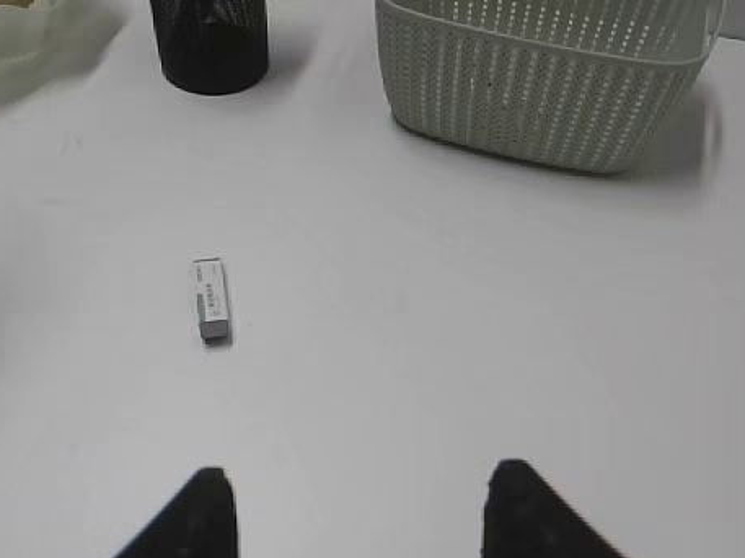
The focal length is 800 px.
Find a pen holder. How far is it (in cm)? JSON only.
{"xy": [209, 39], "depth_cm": 52.6}
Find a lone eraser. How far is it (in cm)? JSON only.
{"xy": [209, 301], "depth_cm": 41.3}
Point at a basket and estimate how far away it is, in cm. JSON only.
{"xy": [551, 74], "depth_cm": 44.9}
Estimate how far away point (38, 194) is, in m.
0.477
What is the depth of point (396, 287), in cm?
44.1
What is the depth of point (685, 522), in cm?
36.0
